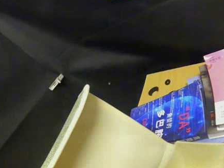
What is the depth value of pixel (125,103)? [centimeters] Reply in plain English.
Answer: That's 99.5 centimeters.
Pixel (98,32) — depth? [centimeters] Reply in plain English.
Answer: Pixel (98,32) sits about 71.9 centimeters away.
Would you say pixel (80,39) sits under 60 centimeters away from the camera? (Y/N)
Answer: N
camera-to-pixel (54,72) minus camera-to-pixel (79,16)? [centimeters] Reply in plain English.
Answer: Approximately 20.7 centimeters.
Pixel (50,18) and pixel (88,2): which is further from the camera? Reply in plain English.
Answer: Pixel (50,18).
